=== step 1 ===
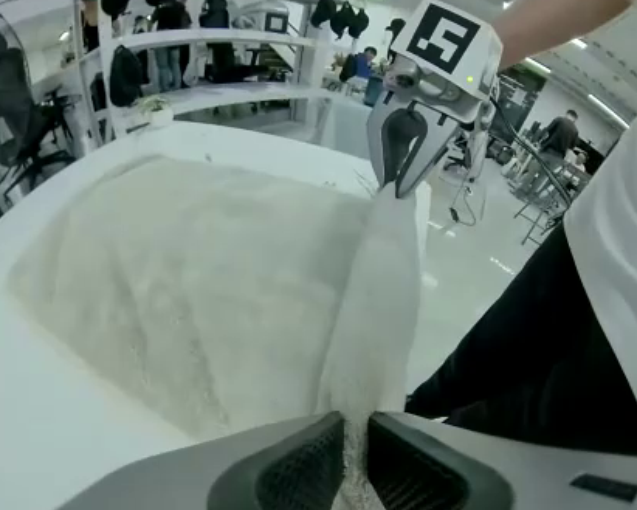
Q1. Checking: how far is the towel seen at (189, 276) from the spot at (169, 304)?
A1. About 3.2 centimeters

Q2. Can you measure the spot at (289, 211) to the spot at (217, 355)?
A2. About 18.4 centimeters

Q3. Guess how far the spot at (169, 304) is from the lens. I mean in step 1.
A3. About 17.9 centimeters

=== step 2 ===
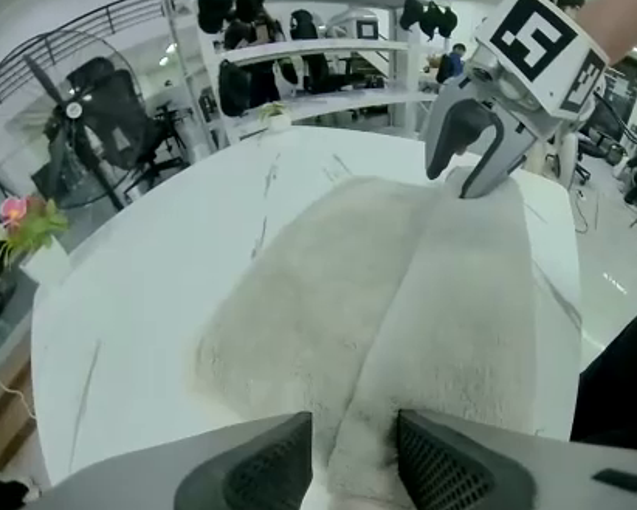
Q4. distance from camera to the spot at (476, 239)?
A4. About 16.4 centimeters

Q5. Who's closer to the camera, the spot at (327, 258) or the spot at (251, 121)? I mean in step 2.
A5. The spot at (327, 258)

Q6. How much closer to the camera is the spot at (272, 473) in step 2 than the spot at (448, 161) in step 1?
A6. 293.7 centimeters

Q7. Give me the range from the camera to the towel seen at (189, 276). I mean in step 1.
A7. About 20.2 centimeters

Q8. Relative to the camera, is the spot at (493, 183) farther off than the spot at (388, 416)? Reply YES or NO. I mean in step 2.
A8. YES

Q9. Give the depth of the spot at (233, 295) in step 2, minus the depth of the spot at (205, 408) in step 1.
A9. 7.5 centimeters

